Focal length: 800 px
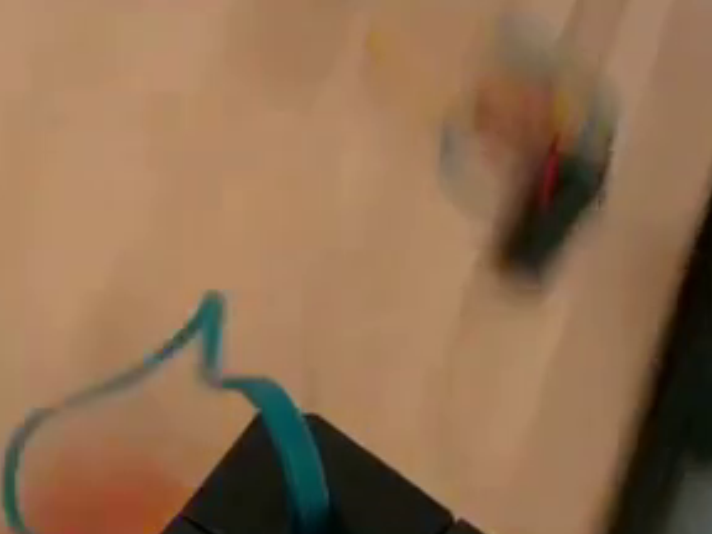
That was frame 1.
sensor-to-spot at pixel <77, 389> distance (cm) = 30.3
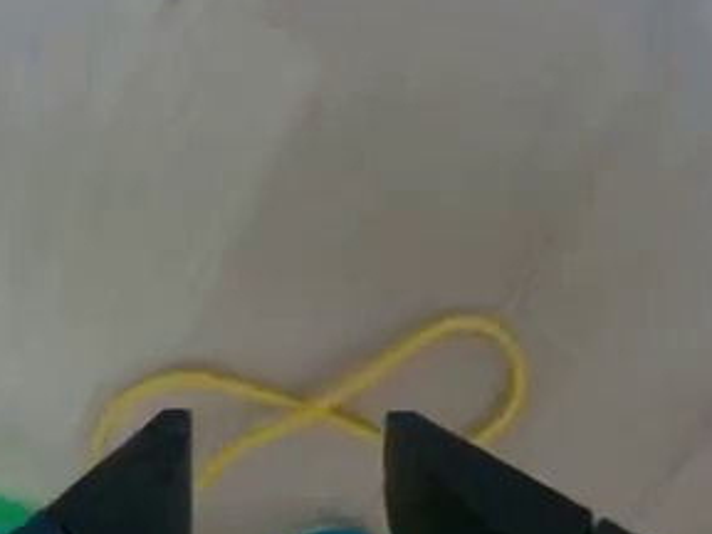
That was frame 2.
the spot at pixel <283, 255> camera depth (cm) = 14.0
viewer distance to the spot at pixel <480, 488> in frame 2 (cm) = 8.3
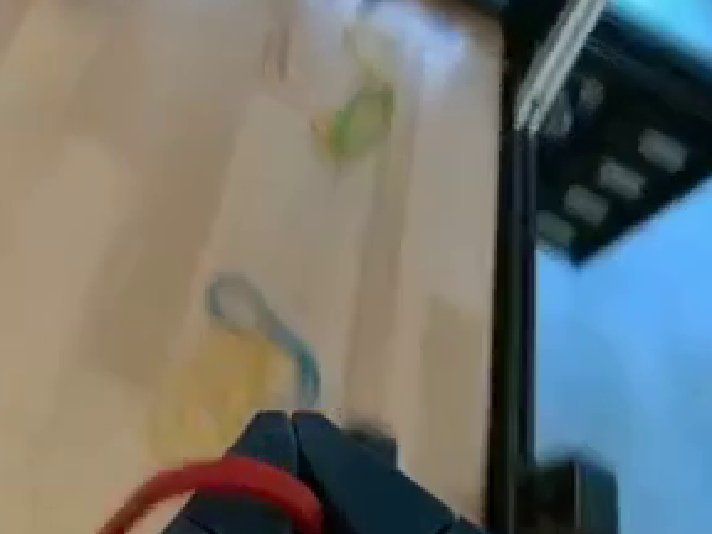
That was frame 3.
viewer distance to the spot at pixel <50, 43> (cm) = 44.8
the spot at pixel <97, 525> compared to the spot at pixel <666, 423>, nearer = spot at pixel <97, 525>
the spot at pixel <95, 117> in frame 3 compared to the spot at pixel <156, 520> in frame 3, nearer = spot at pixel <156, 520> in frame 3
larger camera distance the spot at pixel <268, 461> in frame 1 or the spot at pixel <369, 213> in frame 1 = spot at pixel <369, 213> in frame 1
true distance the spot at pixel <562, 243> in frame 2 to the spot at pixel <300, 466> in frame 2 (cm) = 6.1
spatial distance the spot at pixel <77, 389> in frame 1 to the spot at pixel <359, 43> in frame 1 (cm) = 19.2
